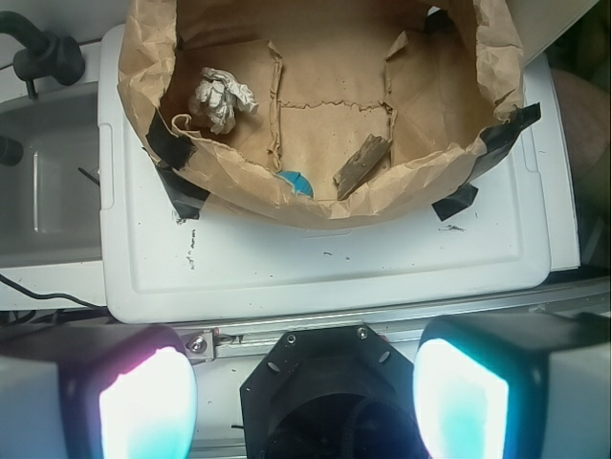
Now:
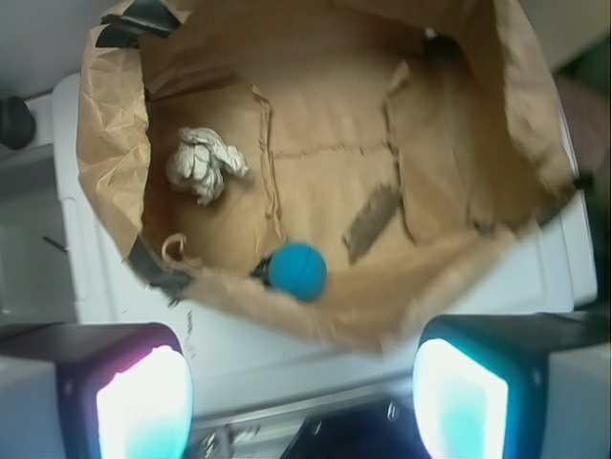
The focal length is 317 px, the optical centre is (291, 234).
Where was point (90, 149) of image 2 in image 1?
[129, 61]
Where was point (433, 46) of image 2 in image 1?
[433, 21]
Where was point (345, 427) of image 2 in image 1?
[316, 347]
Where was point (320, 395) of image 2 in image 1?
[298, 317]
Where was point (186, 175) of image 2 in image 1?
[203, 100]
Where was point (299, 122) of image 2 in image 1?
[307, 78]
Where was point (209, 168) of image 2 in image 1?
[223, 101]
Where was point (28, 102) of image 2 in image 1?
[81, 46]
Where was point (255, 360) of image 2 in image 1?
[244, 278]
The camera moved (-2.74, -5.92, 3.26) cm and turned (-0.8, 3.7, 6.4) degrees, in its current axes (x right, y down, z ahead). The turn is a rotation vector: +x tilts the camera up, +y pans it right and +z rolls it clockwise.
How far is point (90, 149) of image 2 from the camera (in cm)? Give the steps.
Match in image 1: (129, 61)
Lens distortion: too large to triangulate
Estimated depth ≈ 15.2 cm
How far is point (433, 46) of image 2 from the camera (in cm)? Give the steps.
Match in image 1: (433, 21)
Lens distortion: too large to triangulate
Estimated depth ≈ 25.2 cm
